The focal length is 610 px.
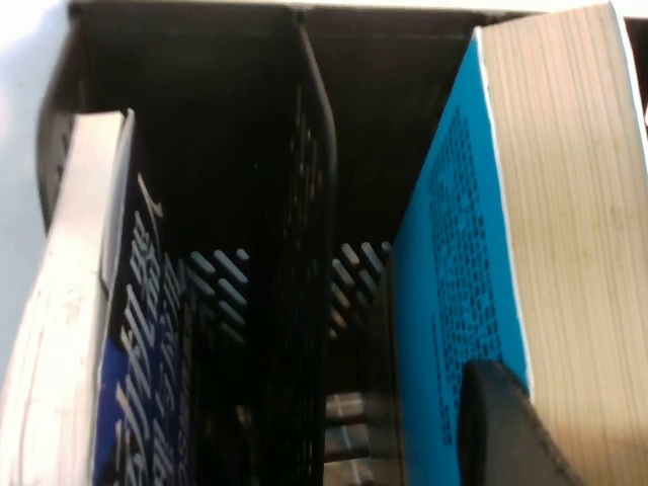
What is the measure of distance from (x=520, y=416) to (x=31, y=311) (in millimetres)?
121

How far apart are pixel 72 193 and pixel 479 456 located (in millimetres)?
151

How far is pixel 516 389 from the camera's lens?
9.7 centimetres

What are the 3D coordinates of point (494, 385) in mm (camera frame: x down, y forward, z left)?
(21, 98, -28)

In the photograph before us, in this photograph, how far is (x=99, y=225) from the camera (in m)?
0.179

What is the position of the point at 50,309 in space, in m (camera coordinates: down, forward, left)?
(0.015, 0.155, 0.068)

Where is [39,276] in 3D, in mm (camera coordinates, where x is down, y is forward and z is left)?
(7, 162, 74)

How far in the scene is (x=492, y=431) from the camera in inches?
3.27

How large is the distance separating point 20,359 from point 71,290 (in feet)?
0.076

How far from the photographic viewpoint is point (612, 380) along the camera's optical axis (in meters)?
0.102

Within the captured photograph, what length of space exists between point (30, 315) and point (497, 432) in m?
0.119

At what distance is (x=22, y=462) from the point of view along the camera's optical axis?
124mm

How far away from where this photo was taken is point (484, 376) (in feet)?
0.333

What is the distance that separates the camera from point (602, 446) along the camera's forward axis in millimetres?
100

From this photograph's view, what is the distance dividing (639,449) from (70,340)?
0.402 ft

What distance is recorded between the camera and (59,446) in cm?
12.8

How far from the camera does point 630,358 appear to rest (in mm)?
103
